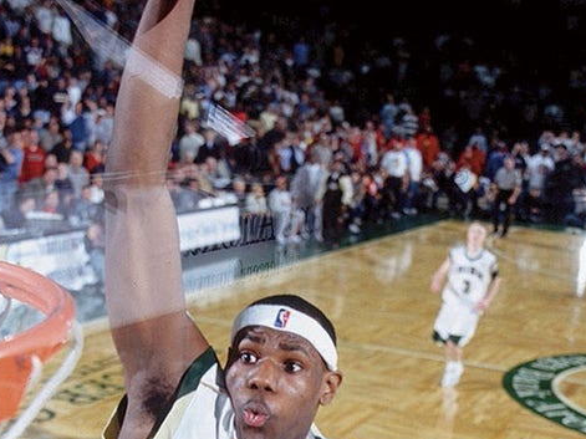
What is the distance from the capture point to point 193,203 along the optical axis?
10.3 metres

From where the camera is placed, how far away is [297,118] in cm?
1449

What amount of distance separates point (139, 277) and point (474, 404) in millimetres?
5433

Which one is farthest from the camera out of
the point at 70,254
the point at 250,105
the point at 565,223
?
the point at 565,223

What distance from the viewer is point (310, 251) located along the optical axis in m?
12.6

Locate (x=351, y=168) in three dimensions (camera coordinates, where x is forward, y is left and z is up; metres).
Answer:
(14.62, -0.86, 0.74)

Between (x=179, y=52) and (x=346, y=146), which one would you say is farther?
(x=346, y=146)

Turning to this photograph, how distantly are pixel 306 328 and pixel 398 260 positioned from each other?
34.7 ft

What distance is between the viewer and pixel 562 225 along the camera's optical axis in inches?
666

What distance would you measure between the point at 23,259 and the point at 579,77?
16.9m

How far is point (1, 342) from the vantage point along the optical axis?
5.25 feet

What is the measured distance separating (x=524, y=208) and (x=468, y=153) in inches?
54.0

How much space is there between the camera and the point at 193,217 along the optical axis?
32.1 ft

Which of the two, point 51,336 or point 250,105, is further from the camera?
point 250,105

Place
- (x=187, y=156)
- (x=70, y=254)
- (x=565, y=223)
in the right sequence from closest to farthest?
(x=70, y=254), (x=187, y=156), (x=565, y=223)

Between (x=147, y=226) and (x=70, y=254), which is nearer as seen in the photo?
(x=147, y=226)

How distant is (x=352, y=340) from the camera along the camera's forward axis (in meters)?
8.40

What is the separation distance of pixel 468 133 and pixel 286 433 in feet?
64.6

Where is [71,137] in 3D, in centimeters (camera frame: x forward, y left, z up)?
(883, 197, 73)

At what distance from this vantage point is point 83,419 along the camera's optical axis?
6.02 meters

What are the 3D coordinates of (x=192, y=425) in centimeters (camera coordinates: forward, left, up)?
(178, 18, -37)

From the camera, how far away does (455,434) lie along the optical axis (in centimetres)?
615

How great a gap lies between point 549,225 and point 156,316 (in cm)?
1579
